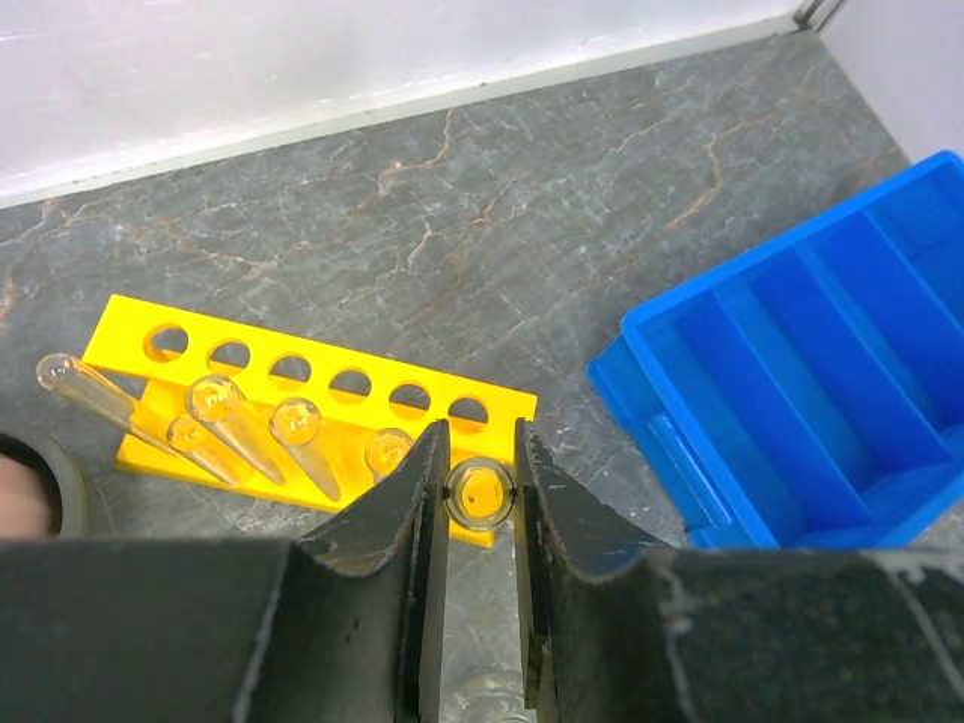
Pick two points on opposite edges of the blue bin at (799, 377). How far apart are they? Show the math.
True size: about 19.9 cm
Edge pixels: (764, 244), (914, 536)
Size in pixels = sqrt((914 - 764)^2 + (536 - 244)^2) = 328 px
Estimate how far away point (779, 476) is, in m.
0.42
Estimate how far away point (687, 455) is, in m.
0.35
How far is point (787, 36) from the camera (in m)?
0.61
